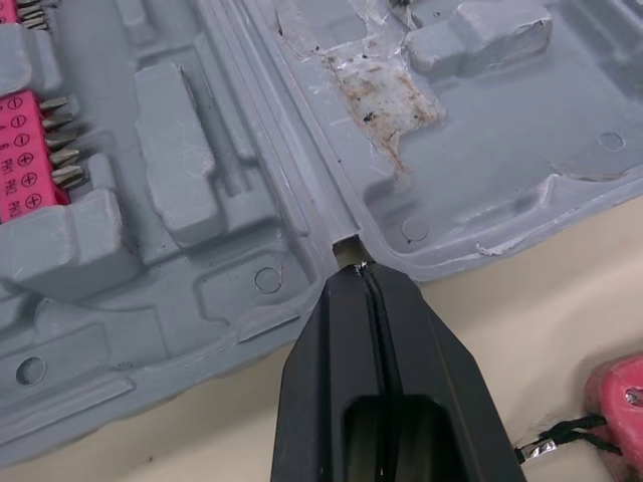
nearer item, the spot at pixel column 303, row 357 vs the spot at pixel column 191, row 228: spot at pixel column 303, row 357
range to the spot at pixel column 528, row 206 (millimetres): 113
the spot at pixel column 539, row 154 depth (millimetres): 125
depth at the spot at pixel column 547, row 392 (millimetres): 116
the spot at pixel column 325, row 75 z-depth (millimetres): 129
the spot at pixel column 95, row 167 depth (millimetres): 128
